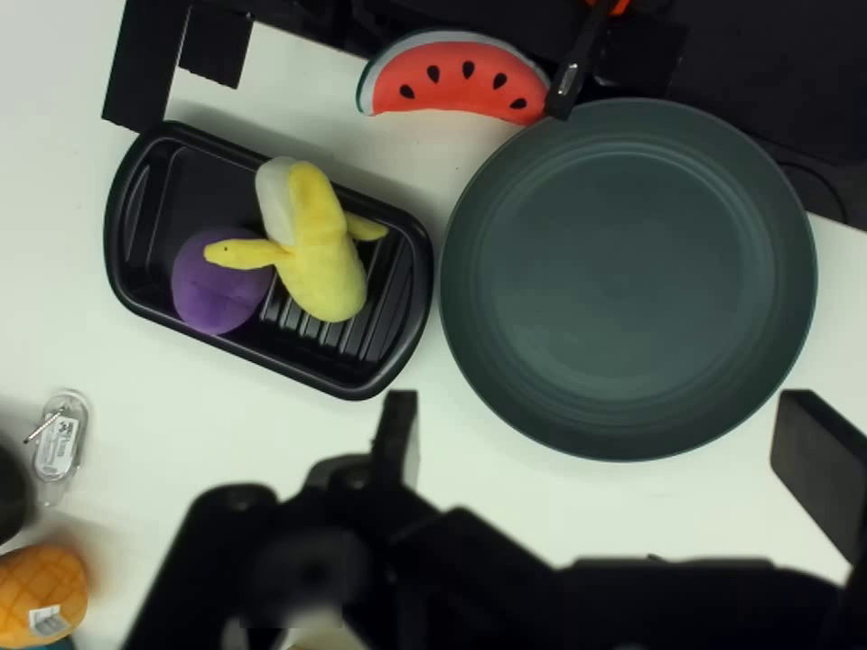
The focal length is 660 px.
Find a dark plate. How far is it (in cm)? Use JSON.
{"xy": [629, 255], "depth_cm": 47.3}
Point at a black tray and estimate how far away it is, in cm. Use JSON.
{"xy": [183, 183], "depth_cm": 51.7}
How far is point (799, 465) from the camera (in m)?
0.15
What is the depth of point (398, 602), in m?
0.10
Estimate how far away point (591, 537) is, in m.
0.53
